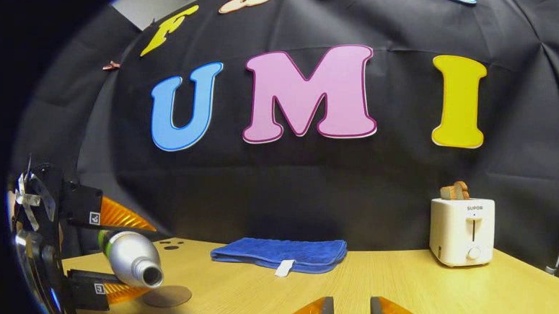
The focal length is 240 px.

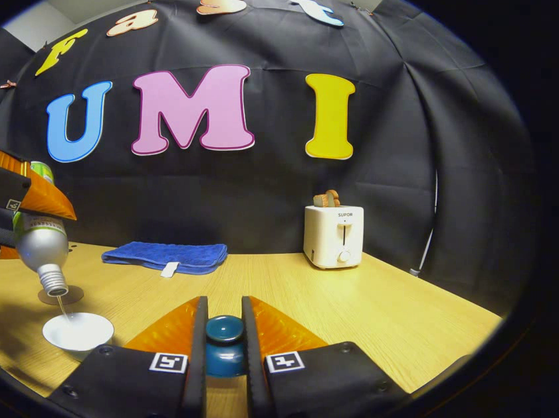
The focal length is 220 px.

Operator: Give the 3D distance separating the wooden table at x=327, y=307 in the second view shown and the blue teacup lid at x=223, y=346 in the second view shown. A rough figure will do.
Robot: around 0.28 m
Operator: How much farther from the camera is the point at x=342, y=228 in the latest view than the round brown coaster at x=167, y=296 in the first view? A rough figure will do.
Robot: 0.18 m
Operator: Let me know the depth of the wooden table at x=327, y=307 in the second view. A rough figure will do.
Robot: around 0.32 m
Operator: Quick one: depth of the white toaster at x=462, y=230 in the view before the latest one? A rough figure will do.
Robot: around 0.34 m
